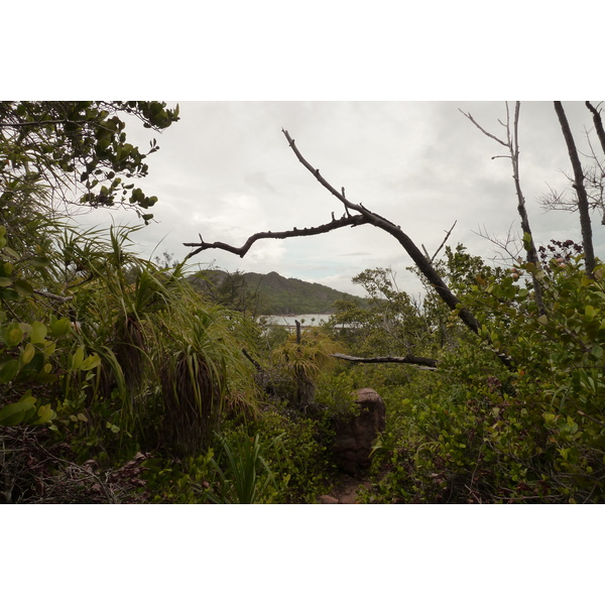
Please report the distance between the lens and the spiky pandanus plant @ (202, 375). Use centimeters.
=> 421.7 cm.
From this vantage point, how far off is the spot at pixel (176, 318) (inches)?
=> 171.7 in.
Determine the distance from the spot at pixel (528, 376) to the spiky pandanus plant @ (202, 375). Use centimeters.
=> 290.5 cm.
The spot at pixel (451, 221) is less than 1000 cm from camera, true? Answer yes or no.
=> Yes.
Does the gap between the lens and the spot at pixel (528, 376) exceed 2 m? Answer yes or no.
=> Yes.
